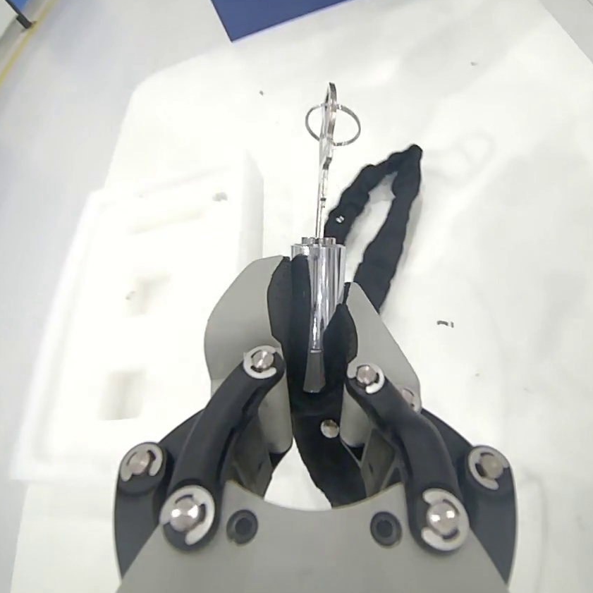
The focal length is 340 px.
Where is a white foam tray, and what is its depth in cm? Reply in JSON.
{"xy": [121, 370], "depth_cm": 28.2}
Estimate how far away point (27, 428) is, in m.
0.280
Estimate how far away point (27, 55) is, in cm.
266.3
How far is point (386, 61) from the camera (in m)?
0.405
